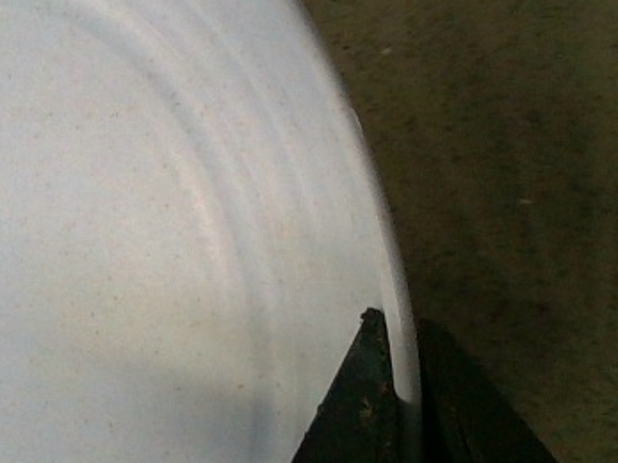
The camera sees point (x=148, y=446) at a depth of 13.2 centimetres.
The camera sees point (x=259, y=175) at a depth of 11.8 centimetres.
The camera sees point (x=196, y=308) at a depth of 12.6 centimetres.
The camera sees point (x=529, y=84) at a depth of 26.2 centimetres.
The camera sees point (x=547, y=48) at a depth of 26.4 centimetres.
